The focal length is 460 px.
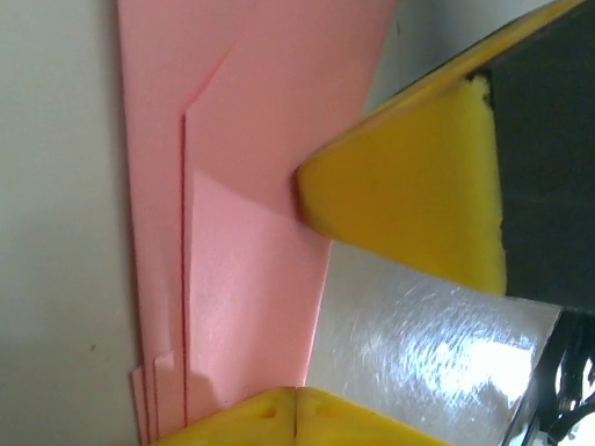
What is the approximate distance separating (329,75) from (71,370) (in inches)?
2.97

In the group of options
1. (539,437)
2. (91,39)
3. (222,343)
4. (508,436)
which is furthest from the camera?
(539,437)

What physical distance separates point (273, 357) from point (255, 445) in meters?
0.024

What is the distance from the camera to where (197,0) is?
0.240ft

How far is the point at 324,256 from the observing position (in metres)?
0.103

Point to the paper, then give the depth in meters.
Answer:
(247, 187), 0.084 meters

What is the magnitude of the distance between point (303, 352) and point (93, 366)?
48 millimetres

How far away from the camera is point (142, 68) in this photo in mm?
67

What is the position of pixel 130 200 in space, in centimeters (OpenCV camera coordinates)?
(-2.5, -0.3, 6.7)

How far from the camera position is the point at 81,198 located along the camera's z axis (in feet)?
0.203

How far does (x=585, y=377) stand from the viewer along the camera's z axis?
304mm

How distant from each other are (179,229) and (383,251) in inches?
1.39

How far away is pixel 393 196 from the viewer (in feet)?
0.252

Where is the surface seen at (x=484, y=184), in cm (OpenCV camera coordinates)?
(2.7, -0.6, 6.7)

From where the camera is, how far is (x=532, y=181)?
6.6 cm

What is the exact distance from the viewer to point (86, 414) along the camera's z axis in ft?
0.211

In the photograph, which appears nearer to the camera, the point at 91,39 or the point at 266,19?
the point at 91,39

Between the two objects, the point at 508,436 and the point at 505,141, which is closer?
the point at 505,141
